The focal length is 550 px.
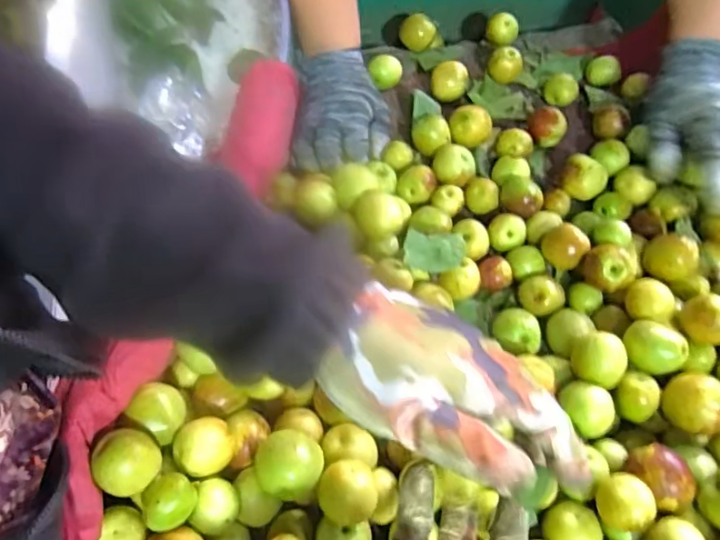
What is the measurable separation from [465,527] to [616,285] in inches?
9.34

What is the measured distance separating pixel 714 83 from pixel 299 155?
367mm

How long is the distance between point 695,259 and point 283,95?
36.5 centimetres

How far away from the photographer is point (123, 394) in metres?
0.358

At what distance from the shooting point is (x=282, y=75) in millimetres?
474

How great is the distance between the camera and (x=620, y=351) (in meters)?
0.405

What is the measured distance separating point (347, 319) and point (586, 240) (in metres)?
0.296

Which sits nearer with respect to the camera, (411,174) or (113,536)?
(113,536)

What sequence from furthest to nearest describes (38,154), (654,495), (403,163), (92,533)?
(403,163) > (654,495) > (92,533) > (38,154)

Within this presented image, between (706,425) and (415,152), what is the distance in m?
0.331

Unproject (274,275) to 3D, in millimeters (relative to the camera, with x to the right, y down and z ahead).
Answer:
(-35, 2, 225)

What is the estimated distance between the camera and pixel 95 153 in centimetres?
24.0

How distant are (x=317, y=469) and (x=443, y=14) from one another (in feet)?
1.797

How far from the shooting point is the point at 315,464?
1.228 feet

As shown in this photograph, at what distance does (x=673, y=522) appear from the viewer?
34.0 cm

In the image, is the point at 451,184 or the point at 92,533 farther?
the point at 451,184

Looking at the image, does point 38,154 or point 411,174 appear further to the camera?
point 411,174

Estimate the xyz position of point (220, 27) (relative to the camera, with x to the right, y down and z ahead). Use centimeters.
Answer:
(-16.0, -27.8, 63.3)

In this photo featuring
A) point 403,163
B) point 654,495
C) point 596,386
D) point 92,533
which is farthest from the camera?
point 403,163

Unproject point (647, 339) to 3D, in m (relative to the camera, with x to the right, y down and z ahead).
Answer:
(0.216, 0.052, 0.415)

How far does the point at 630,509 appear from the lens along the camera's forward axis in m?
0.337

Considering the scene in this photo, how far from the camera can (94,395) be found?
0.345 m

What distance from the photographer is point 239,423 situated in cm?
40.4
